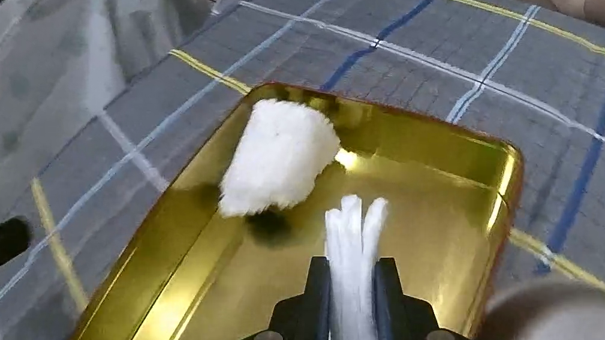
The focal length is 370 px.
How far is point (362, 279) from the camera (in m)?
0.103
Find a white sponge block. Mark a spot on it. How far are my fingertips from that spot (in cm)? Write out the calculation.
Where the fingertips would meet: pixel (353, 276), depth ~ 12.9 cm
White sponge block: pixel (290, 142), depth ~ 20.4 cm
Ahead = object depth - fingertip depth = 20.4 - 12.9 = 7.5 cm
Right of the fingertips ~ -3.5 cm
Down from the fingertips ~ -5.4 cm
Distance = sqrt(ahead**2 + right**2 + down**2) = sqrt(7.5**2 + (-3.5)**2 + (-5.4)**2) = 9.9 cm
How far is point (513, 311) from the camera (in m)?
0.153
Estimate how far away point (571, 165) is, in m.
0.217
